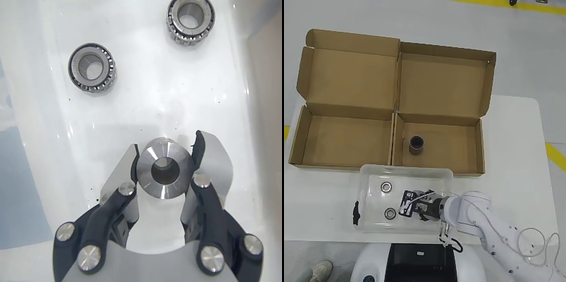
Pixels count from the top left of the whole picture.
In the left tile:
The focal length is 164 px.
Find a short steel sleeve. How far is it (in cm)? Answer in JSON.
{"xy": [164, 171], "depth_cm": 11.2}
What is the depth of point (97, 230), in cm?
6.7
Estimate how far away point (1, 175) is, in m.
0.157
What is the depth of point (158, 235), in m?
0.165
